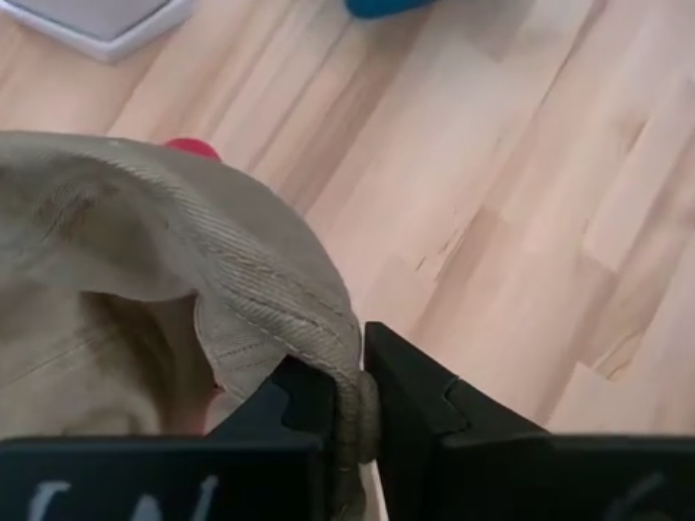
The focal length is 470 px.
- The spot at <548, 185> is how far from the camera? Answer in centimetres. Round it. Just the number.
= 39
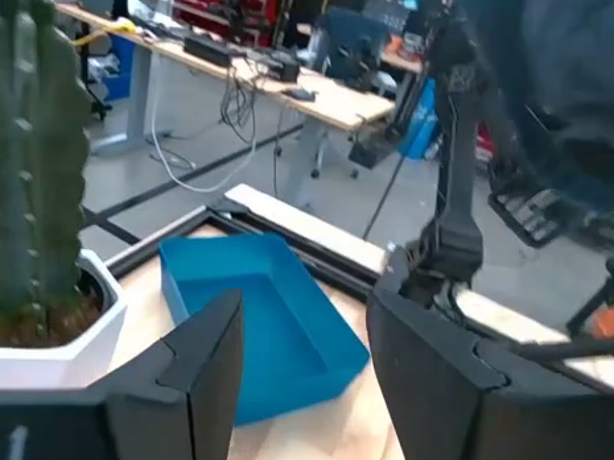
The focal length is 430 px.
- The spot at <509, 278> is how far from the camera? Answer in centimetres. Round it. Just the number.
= 285
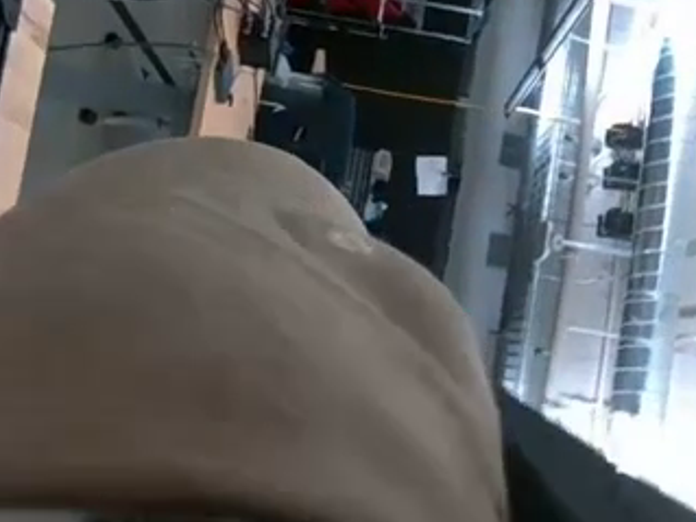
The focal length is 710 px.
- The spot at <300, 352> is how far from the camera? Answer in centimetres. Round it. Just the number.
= 7
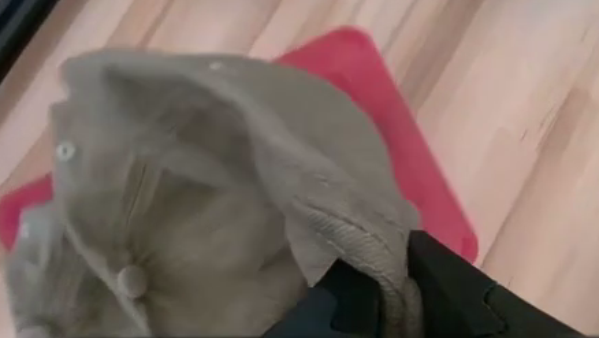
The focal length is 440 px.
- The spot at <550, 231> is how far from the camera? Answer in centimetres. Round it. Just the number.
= 37
